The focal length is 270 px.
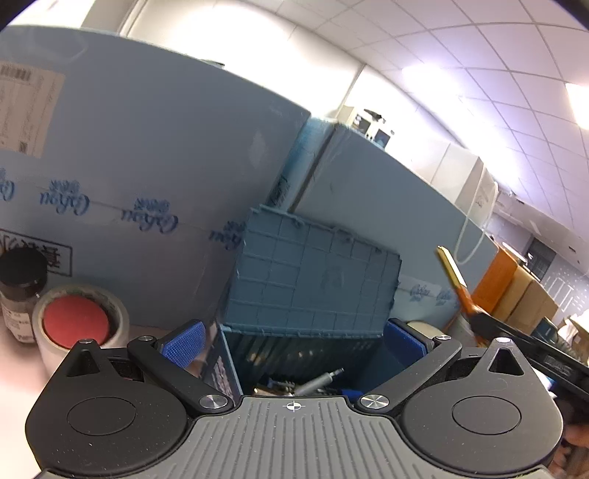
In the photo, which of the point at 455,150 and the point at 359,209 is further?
the point at 455,150

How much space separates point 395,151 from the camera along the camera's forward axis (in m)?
3.789

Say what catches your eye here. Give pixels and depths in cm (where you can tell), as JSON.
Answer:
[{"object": "blue container-style box", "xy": [313, 354], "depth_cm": 26.6}, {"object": "dark jar", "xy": [22, 284]}, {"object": "grey marker", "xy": [318, 381], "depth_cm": 24.4}]

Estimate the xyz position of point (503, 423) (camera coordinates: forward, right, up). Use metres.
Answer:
(0.041, 0.049, -0.039)

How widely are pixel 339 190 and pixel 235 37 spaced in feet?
12.537

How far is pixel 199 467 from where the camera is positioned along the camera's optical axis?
1.52 inches

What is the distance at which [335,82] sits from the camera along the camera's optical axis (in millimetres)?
3324

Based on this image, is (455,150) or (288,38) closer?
(455,150)

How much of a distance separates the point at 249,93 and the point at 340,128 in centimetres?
8.2

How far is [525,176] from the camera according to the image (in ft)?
10.922

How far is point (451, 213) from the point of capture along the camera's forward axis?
0.325 metres

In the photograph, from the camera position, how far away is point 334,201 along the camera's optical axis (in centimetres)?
24.9

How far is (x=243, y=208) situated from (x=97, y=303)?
0.547ft

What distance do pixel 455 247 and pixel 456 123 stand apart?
4.466 m

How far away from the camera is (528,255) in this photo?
4542mm

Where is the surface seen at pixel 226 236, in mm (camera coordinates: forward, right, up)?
(257, -66, 17)

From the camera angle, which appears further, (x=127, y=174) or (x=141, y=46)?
(x=127, y=174)

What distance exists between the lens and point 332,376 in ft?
0.818
